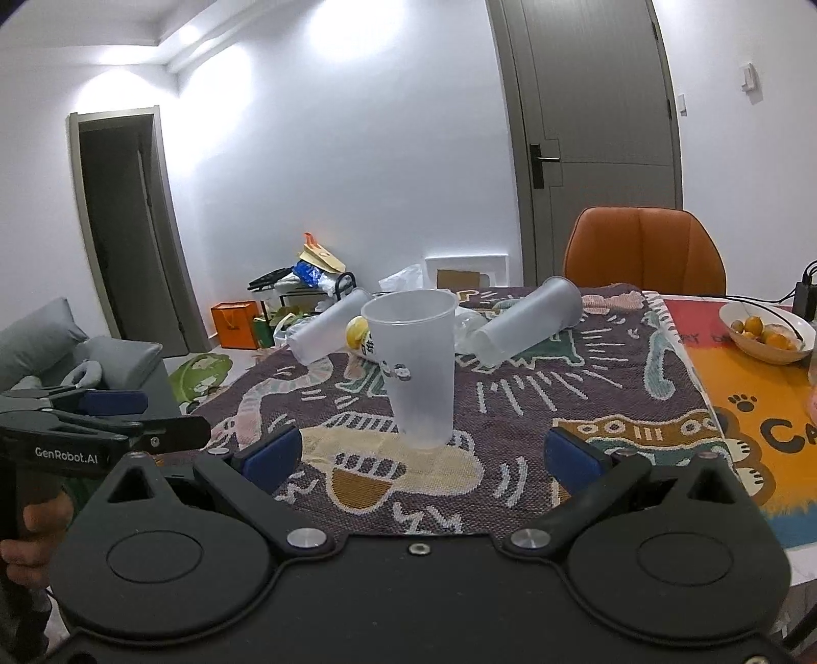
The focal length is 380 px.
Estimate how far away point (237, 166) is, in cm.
218.1
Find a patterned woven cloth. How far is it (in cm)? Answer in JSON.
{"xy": [611, 379], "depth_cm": 42.9}
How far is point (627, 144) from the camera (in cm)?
147.4
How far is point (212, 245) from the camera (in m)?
2.507
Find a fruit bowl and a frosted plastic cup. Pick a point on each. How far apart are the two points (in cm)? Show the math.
Fruit bowl: at (733, 312), depth ≈ 48.8 cm
Frosted plastic cup: at (409, 324), depth ≈ 30.1 cm
Offset in the image plane ≈ 54.8 cm
Depth offset = 48.8 − 30.1 = 18.7 cm
Distance = √(offset in the image plane² + depth offset²) = √(54.8² + 18.7²) = 57.9 cm
